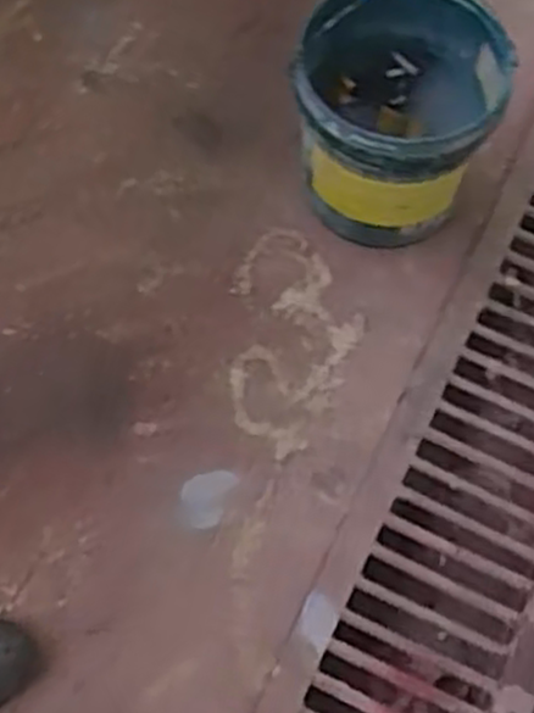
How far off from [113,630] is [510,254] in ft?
2.822

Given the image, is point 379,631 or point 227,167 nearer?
point 379,631

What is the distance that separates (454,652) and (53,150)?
1.078 m

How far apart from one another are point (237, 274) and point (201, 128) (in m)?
0.302

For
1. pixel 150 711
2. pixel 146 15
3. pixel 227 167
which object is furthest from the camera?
pixel 146 15

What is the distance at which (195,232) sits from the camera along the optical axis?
160.9cm

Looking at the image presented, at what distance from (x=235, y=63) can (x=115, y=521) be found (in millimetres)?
963

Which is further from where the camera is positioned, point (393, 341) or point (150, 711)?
point (393, 341)

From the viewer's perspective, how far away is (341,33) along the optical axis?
1.503 m

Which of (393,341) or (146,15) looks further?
(146,15)

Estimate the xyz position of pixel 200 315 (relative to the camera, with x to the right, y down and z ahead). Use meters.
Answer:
(-0.106, -0.067, 1.527)

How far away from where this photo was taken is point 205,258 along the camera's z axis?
1579 millimetres

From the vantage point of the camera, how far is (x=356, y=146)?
4.293ft

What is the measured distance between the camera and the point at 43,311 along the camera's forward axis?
154.0 cm

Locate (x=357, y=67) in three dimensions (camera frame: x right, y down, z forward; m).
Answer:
(0.145, -0.461, 1.500)

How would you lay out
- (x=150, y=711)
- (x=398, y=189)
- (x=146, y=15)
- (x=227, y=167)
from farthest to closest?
(x=146, y=15) > (x=227, y=167) > (x=398, y=189) > (x=150, y=711)

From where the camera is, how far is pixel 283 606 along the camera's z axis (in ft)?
4.394

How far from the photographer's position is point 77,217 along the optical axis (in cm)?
163.9

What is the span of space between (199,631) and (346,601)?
0.684 ft

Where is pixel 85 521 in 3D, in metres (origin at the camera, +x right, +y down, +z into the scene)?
(-0.256, 0.232, 1.367)

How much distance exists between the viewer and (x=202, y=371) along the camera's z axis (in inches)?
57.43

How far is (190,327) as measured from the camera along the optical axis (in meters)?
1.515

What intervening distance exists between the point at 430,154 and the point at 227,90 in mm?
649
